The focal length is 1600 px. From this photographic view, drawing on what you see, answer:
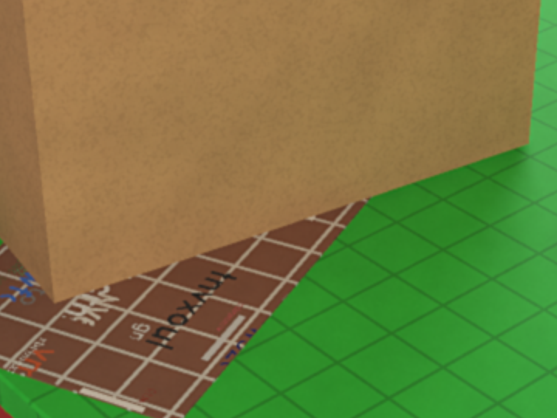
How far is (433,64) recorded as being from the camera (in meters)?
1.144

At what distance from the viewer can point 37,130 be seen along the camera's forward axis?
99.4 cm

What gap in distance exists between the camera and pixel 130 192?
1054 millimetres

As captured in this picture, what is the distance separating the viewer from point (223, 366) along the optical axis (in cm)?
100.4

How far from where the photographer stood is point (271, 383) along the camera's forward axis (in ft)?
3.256

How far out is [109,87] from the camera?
1.007 metres

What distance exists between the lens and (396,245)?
1.121 meters

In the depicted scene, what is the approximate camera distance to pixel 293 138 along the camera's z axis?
110.7cm

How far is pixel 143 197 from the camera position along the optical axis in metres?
1.062
